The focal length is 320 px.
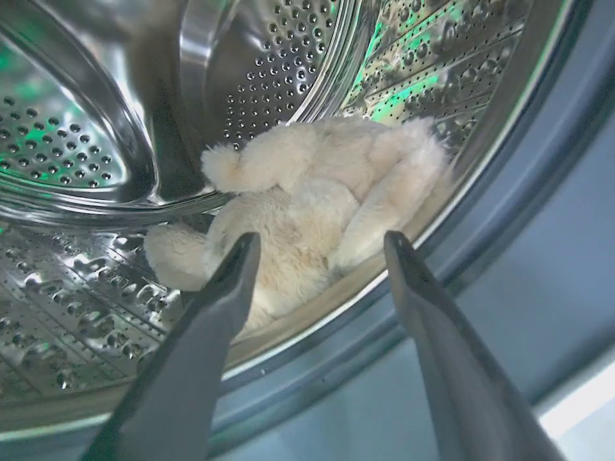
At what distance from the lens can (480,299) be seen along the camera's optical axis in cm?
14.9

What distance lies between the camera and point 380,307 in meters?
0.18

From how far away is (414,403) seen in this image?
0.14 metres

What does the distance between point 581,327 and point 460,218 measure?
0.07m

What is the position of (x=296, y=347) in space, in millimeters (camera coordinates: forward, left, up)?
(186, 6, -68)

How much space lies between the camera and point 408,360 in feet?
0.51

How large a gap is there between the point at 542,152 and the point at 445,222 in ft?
0.19

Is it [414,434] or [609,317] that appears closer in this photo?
[609,317]

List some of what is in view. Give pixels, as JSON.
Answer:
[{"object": "grey seal", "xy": [510, 194]}, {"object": "steel drum", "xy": [36, 289]}]

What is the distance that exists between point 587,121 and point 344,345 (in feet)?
0.52

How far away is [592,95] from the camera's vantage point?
0.377 feet

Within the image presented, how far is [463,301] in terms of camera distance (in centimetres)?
15.4

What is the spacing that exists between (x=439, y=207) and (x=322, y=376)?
0.378 feet

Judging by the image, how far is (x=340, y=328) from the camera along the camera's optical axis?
185mm

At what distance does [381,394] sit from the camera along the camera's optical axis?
15.3 centimetres

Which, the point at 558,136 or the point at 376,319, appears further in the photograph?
the point at 376,319

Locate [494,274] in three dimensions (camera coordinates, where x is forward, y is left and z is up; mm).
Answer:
(147, -90, -22)

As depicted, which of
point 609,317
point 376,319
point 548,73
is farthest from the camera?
point 376,319
